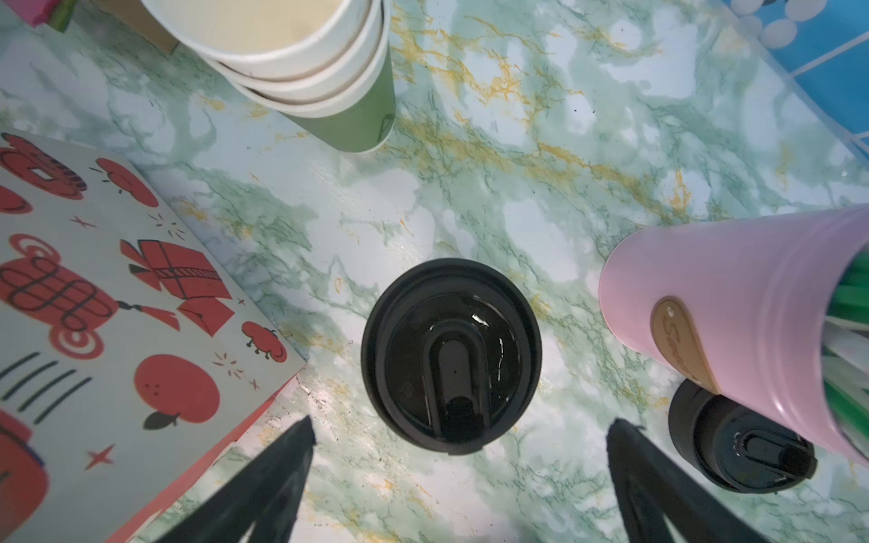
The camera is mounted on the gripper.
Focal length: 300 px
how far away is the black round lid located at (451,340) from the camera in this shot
roughly 136 mm

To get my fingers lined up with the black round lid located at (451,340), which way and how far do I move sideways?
left 1 mm

